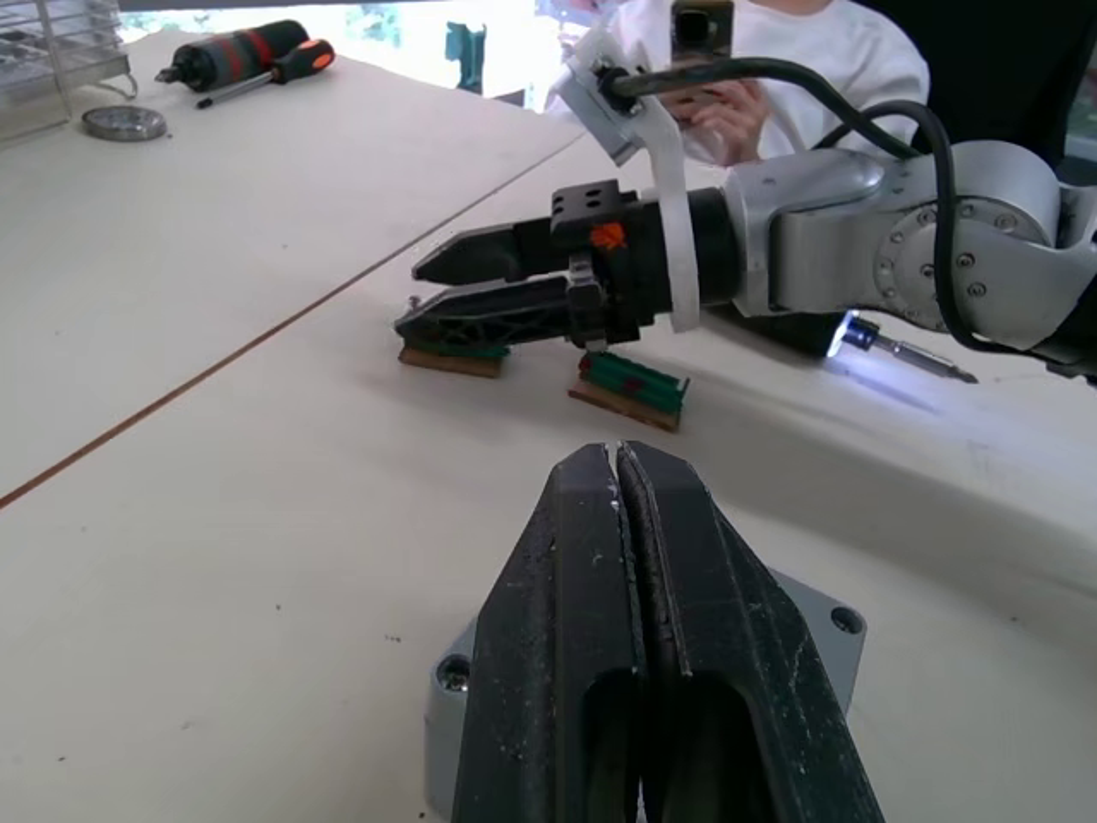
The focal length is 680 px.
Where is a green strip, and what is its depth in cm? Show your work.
Position in the image: (631, 384)
Edge pixels: (584, 363), (683, 399)
Size in pixels = √((683 - 584)² + (399 - 363)²) = 105 px
Real size ≈ 4.5 cm
Distance from the camera = focal length × real size / size in pixels = 680 × 4.5 / 105 = 29.1 cm
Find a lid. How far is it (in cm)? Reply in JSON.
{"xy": [830, 640], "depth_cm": 14.4}
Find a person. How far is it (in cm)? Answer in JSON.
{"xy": [840, 55], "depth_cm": 85.5}
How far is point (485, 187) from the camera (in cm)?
45.8
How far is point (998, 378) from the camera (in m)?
0.383
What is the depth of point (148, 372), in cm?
25.9
